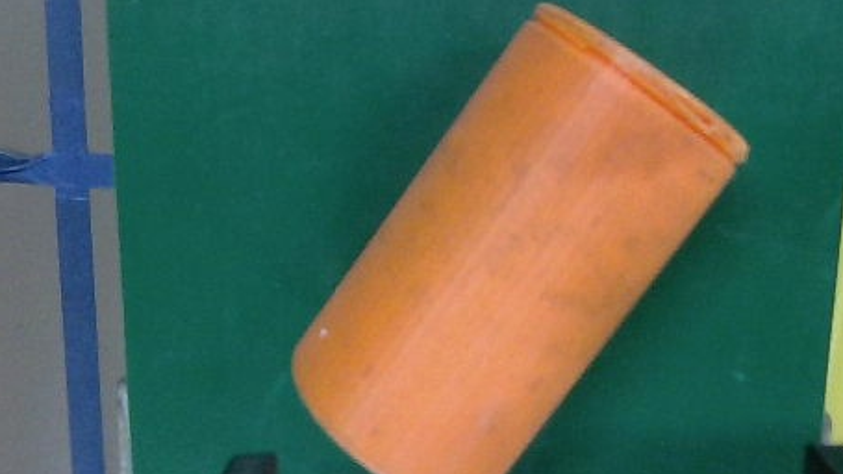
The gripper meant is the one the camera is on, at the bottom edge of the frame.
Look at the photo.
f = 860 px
How long is a straight line from the fingertips to the orange cylinder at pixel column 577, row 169?
2.4 in

